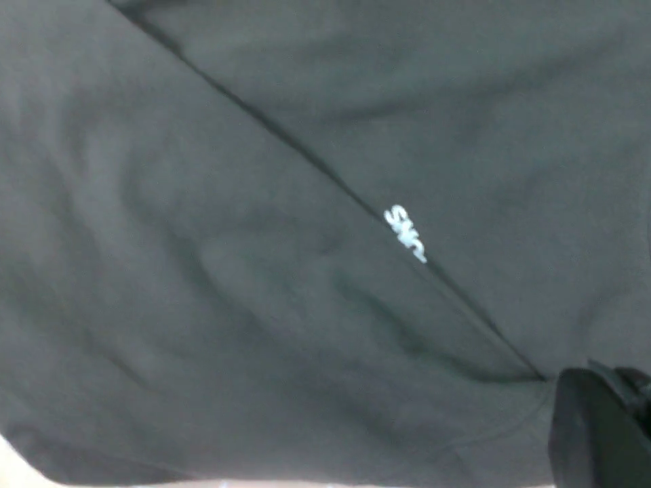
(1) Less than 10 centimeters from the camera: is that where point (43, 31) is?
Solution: No
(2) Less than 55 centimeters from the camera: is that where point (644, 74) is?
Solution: Yes
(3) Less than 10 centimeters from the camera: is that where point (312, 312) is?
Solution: No
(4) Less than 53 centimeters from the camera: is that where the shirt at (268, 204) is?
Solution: Yes
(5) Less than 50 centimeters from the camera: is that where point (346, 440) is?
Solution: Yes
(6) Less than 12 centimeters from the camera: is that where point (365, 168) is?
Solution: No
